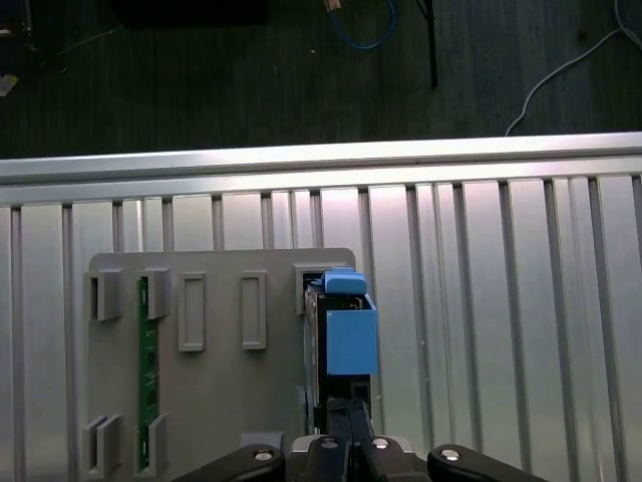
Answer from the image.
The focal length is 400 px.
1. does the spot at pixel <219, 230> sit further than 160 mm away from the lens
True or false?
True
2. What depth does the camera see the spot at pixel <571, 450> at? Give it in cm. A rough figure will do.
32 cm
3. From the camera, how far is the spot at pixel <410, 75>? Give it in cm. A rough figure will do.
120 cm
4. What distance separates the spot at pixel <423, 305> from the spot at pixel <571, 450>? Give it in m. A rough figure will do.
0.17 m
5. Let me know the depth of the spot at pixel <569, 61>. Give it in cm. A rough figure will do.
125 cm
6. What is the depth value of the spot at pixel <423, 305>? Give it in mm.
322 mm
